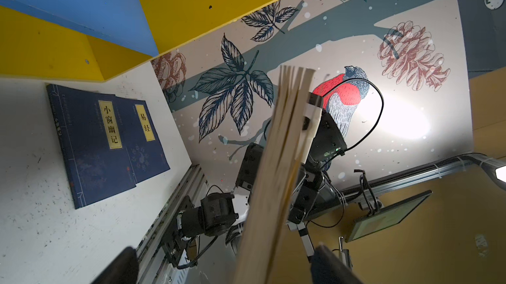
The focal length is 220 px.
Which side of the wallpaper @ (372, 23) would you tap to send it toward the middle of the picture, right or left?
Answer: right
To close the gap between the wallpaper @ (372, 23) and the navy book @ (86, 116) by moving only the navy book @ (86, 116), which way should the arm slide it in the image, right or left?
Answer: right
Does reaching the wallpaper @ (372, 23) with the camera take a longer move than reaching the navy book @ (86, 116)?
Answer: yes
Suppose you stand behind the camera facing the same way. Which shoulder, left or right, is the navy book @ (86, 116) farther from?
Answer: right
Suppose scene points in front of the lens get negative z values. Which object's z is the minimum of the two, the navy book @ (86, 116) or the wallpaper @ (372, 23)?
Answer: the wallpaper
